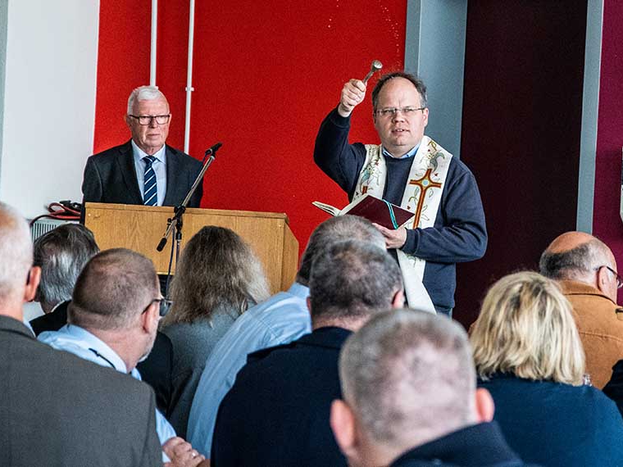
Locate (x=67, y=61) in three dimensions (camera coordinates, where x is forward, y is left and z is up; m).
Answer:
(11.20, 1.42, 1.00)

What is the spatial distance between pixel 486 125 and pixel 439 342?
9.31 metres

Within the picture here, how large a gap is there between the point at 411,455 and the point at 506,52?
9448 millimetres

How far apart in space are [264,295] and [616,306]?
115cm

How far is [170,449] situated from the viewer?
498 centimetres

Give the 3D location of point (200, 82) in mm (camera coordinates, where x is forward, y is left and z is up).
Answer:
(12284, 709, 966)

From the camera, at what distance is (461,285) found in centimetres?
1174

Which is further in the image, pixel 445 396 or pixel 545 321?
pixel 545 321

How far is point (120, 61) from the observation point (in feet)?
39.9

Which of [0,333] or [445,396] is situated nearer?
[445,396]

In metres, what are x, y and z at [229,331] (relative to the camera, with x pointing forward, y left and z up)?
(5.46, 0.23, -0.28)

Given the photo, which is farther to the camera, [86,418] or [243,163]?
[243,163]

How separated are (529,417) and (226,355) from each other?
1240 mm

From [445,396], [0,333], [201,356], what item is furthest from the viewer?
[201,356]

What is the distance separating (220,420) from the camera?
4180 millimetres

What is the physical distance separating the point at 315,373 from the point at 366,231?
5.63 feet

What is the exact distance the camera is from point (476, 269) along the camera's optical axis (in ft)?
38.3

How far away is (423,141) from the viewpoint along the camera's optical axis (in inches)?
319

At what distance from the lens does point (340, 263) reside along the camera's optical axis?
4.02 meters

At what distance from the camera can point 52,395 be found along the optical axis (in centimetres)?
384

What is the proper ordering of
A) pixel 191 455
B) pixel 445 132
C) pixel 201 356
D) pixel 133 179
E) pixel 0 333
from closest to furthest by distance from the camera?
pixel 0 333
pixel 191 455
pixel 201 356
pixel 133 179
pixel 445 132

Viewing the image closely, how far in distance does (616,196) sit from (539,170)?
55.8 inches

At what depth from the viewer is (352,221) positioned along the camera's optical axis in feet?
18.3
